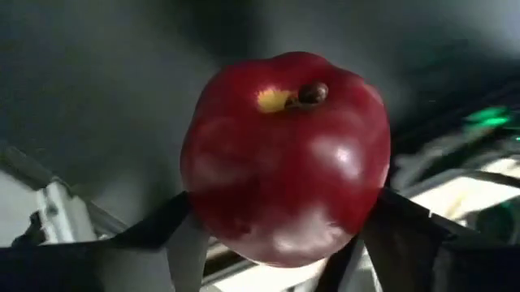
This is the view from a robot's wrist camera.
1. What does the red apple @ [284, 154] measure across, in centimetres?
I'd put it at 6 centimetres.
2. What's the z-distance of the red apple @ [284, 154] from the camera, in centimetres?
7 centimetres.
